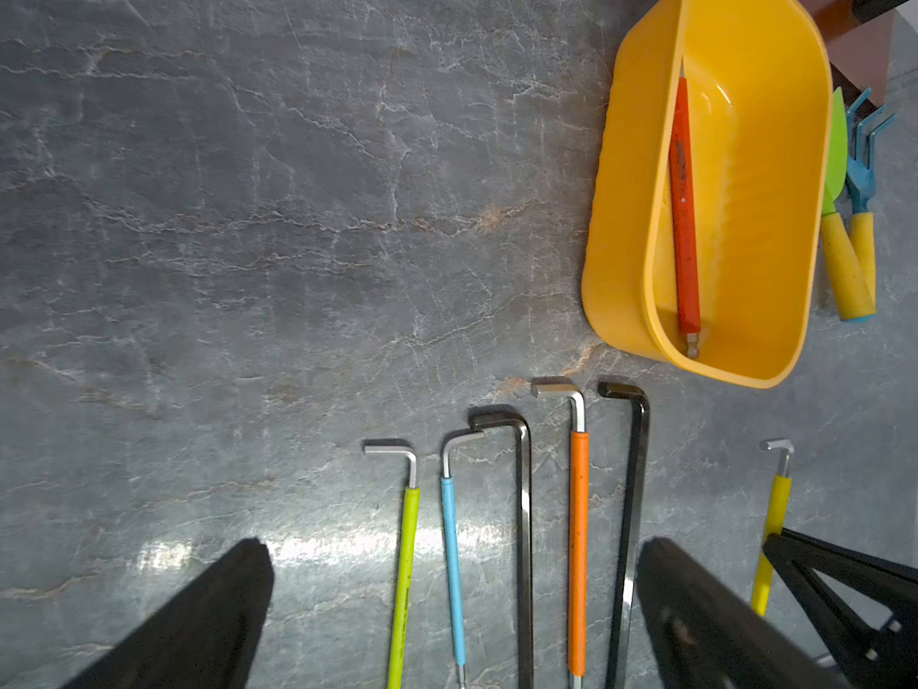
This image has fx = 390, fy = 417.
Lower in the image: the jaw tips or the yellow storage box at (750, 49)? the jaw tips
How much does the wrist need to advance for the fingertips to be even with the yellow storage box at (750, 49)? 28.3 centimeters
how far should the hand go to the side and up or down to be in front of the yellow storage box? 22.4 centimeters right, 13.9 centimeters up
